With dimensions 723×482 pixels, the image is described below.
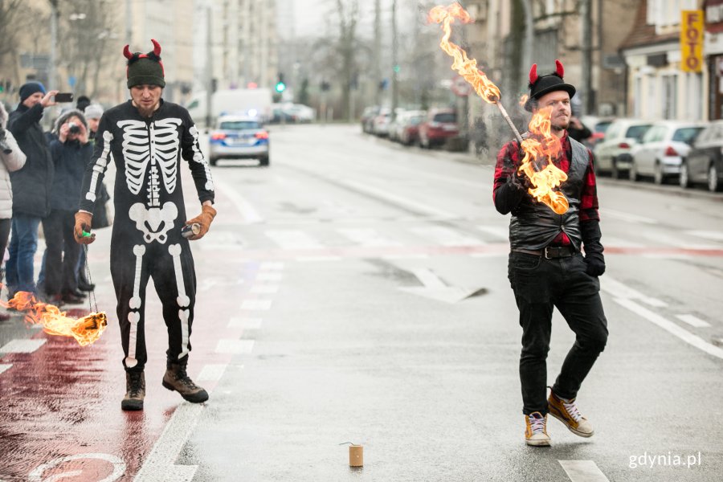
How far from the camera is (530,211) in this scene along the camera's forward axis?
6781mm

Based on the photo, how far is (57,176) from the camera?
39.1ft

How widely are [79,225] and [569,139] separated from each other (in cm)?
266

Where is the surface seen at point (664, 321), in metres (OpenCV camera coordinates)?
(2.41, 0.64, 11.11)

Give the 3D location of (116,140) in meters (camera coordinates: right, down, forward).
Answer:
(-1.33, -0.55, 7.61)

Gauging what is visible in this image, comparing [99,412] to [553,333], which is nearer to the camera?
[99,412]

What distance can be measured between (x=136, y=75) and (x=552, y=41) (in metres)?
55.0

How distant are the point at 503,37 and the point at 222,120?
15.0m

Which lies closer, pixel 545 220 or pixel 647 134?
pixel 545 220

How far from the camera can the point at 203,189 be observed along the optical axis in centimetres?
794

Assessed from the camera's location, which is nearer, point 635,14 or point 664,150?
point 664,150

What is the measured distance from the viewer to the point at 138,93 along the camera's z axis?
24.9 feet

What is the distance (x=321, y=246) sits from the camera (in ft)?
58.5

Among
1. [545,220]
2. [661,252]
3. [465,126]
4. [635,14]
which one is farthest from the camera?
[635,14]

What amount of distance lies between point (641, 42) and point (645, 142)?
1711cm

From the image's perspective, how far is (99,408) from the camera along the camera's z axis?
298 inches

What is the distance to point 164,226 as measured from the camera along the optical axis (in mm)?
7637

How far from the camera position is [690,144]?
32.0 meters

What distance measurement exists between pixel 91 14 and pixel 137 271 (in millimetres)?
52745

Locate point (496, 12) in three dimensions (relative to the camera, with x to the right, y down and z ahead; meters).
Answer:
(5.84, -9.86, 60.41)

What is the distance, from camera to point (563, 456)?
21.3ft

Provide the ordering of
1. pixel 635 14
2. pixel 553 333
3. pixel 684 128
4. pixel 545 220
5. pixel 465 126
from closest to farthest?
1. pixel 545 220
2. pixel 465 126
3. pixel 553 333
4. pixel 684 128
5. pixel 635 14

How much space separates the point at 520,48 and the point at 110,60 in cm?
2645
